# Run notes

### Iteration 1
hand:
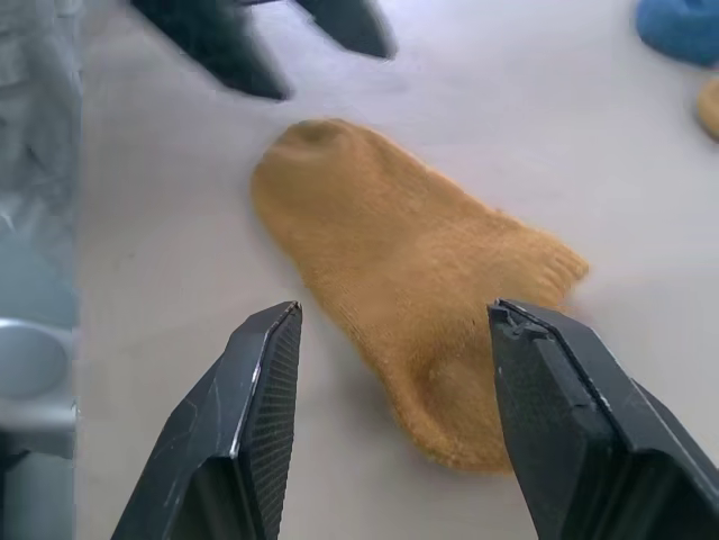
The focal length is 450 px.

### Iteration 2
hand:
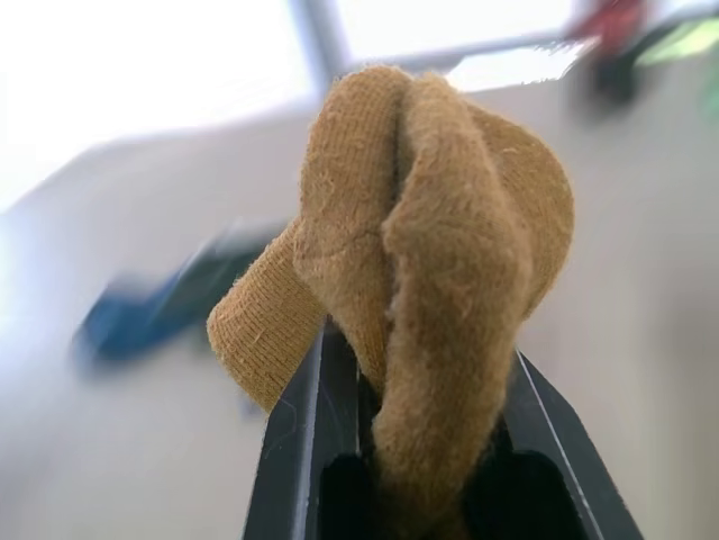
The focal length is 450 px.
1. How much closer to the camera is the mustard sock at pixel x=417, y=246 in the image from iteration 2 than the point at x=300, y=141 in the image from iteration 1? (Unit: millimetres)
149
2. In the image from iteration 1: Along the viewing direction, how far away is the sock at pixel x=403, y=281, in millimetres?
154
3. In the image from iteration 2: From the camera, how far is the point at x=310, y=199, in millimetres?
77
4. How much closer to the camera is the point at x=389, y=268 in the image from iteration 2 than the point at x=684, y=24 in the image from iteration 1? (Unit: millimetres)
174
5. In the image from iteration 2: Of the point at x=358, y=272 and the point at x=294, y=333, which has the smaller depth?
point at x=358, y=272
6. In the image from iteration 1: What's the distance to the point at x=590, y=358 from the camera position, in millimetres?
69
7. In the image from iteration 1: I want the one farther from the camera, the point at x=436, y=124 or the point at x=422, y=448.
point at x=436, y=124
